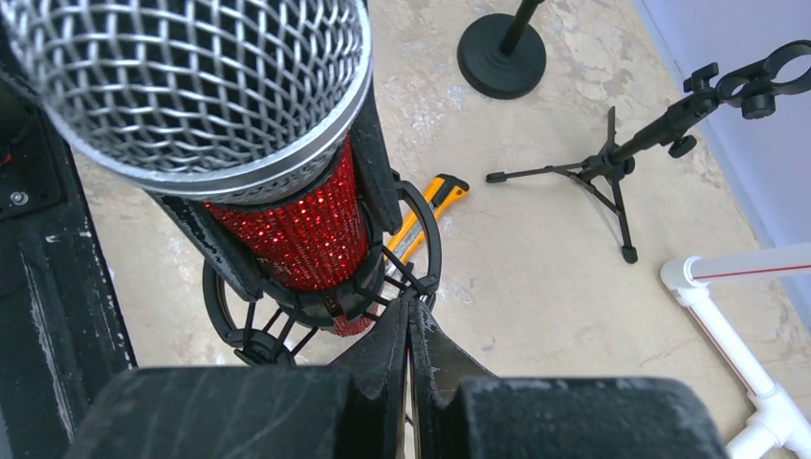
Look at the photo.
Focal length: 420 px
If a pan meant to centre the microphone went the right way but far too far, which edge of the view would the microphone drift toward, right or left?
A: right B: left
A
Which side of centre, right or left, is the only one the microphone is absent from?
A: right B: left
A
